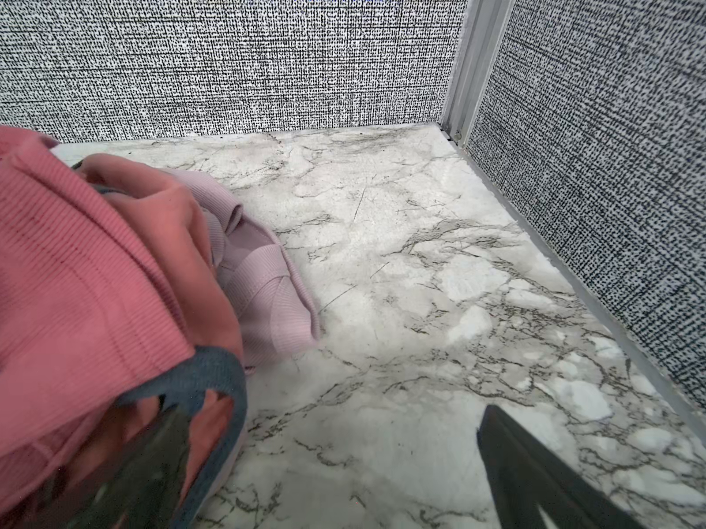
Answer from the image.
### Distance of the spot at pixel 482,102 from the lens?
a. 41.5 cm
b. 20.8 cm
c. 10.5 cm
a

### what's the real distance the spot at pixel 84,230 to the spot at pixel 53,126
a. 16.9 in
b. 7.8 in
a

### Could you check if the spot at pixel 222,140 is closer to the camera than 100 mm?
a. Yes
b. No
b

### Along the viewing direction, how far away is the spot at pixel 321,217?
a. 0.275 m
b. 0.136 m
a

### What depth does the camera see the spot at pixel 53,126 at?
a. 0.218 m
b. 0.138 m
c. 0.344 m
c

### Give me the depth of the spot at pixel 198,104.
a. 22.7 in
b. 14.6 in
b

